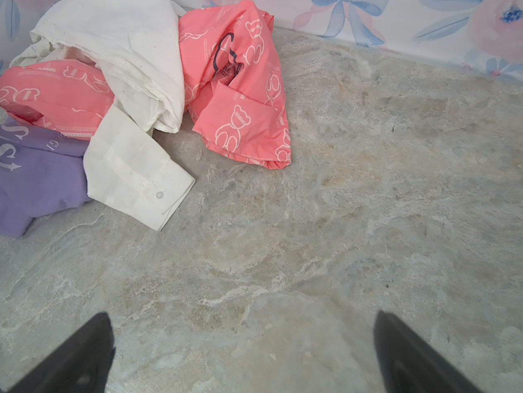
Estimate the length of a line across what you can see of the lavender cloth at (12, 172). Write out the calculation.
Real span ≈ 16.9 cm
Opposite edges: (11, 120), (14, 236)
Apparent span = √((14 - 11)² + (236 - 120)²) = 116 px
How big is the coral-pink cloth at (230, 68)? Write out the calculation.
Real span ≈ 23.8 cm
Opposite edges: (223, 6), (243, 162)
Apparent span = √((243 - 223)² + (162 - 6)²) = 157 px
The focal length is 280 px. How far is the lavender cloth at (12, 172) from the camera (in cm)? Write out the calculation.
Distance from the camera = focal length · real span / apparent span = 280 · 16.9 / 116 = 40.8 cm
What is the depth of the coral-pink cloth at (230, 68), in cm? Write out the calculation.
Distance from the camera = focal length · real span / apparent span = 280 · 23.8 / 157 = 42.4 cm
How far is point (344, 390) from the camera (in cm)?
31.1
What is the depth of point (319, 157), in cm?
44.6
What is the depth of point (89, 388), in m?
0.09
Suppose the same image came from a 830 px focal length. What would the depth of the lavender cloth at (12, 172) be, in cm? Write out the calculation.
Distance from the camera = focal length · real span / apparent span = 830 · 16.9 / 116 = 120.9 cm
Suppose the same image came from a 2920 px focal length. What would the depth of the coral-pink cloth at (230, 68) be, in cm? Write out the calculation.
Distance from the camera = focal length · real span / apparent span = 2920 · 23.8 / 157 = 442.6 cm
